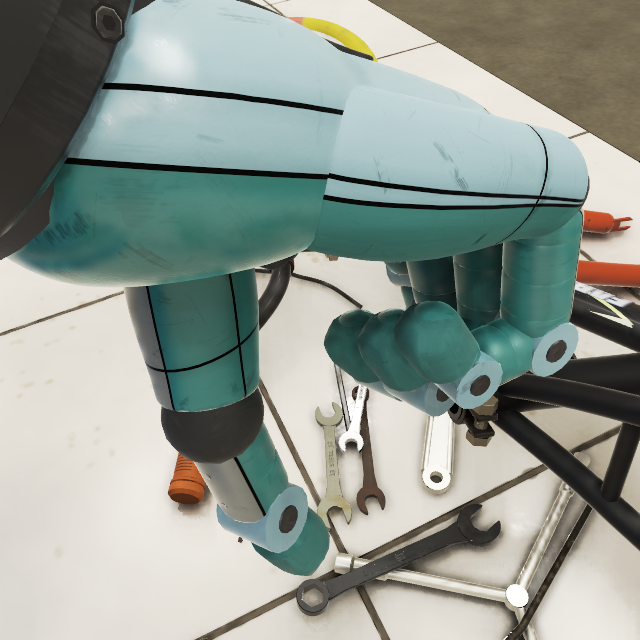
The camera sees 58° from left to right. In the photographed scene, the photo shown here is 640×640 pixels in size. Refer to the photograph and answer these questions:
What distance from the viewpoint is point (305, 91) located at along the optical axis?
7.7cm

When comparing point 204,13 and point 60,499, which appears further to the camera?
point 60,499

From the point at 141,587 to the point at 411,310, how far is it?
1.318 ft

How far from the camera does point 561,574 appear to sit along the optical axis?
1.393 feet

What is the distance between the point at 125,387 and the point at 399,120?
54.2cm

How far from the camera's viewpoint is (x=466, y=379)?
0.14 m

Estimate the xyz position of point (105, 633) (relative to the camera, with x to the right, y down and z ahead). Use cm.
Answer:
(-15.8, 23.0, 42.1)

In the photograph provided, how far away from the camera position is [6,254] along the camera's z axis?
76 millimetres

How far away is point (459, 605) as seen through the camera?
0.42m

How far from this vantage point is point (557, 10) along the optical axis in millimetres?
1157

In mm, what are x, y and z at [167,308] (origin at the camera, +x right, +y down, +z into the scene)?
(-35, -3, 131)

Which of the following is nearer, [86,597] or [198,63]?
[198,63]

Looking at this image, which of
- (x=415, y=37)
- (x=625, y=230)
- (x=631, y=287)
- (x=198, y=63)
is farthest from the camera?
(x=415, y=37)

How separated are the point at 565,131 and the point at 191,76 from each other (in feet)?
2.94

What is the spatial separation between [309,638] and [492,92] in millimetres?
855

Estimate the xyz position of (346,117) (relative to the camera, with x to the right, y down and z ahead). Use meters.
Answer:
(0.004, -0.029, 0.082)

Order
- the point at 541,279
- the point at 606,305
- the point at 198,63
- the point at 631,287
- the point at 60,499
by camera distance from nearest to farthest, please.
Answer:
the point at 198,63
the point at 541,279
the point at 606,305
the point at 60,499
the point at 631,287

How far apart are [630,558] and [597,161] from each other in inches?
21.73

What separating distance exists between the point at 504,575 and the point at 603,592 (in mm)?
69

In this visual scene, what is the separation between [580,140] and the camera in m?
0.82

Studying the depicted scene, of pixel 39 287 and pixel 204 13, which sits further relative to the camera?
pixel 39 287

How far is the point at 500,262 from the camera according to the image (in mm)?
158

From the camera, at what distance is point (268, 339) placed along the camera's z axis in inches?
23.90
